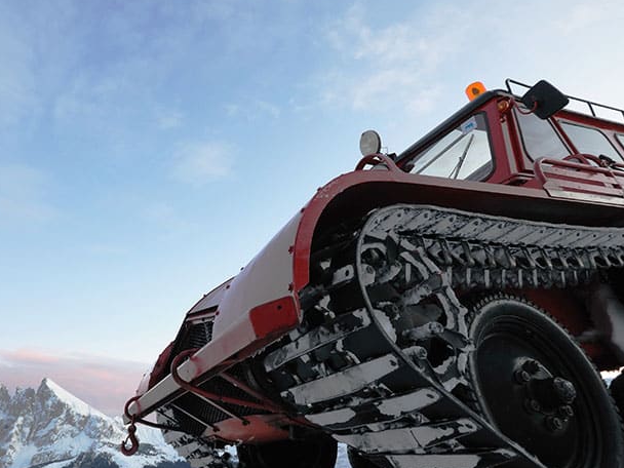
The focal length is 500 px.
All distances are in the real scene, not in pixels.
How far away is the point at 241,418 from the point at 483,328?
1.69m

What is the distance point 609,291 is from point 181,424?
3.66m

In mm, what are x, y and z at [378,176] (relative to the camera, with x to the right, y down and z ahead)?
(297, -261, 2247)

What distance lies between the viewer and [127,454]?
3.85 m

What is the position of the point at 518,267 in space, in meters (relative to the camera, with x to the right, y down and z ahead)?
(1.26, 0.20, 3.09)

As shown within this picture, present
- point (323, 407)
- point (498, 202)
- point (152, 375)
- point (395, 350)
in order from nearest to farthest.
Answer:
point (395, 350) < point (323, 407) < point (498, 202) < point (152, 375)

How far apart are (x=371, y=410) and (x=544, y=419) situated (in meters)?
1.20

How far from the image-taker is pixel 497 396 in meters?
2.74

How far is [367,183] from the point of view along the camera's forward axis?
7.34ft

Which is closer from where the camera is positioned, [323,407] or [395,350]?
[395,350]

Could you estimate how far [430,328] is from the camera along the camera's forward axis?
219cm

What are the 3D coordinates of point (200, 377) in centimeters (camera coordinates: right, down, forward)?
(-51, 65, 232)

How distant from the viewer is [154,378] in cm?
388

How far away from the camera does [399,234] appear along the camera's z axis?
2.48 metres

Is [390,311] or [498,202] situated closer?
[390,311]

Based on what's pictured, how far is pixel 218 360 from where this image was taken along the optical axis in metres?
2.10

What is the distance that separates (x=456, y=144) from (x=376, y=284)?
286cm

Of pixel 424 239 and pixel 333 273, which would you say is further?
pixel 424 239

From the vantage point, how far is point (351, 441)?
2.48m

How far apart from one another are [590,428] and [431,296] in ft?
4.77

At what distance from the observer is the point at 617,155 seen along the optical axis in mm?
5262

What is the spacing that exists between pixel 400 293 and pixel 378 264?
0.20 metres

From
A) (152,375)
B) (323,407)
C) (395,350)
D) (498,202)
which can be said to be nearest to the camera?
(395,350)
